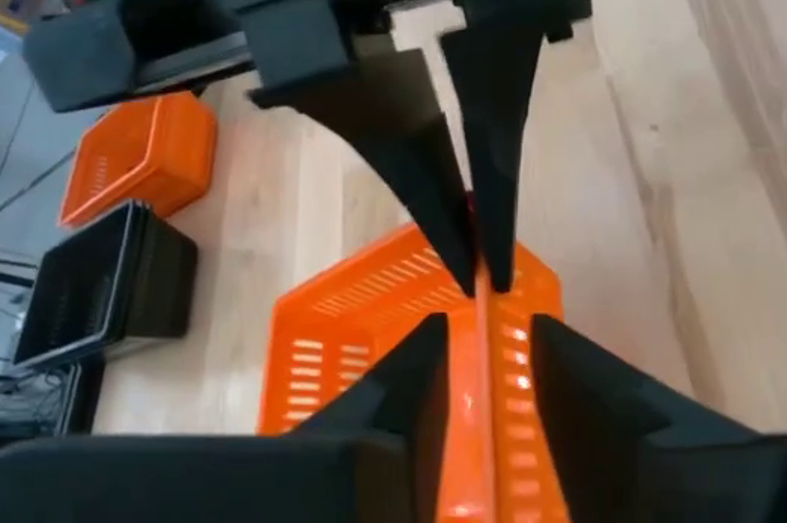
Moving straight along its axis, the tool tip reaches the level of the black basket at (118, 274) after 230 mm.
The planar move that aligns the end effector with the orange basket at (167, 129) is 257 mm left and 16 mm up.
To be level with the orange basket at (167, 129), the gripper must still advance 338 mm.
